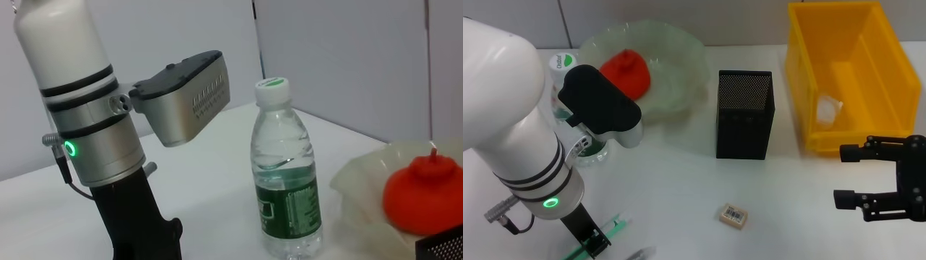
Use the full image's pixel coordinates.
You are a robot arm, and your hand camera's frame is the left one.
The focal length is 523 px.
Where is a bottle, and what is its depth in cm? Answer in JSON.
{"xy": [286, 188], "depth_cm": 48.2}
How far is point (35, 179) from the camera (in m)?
0.845
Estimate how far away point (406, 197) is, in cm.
50.8
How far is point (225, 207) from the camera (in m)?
0.644
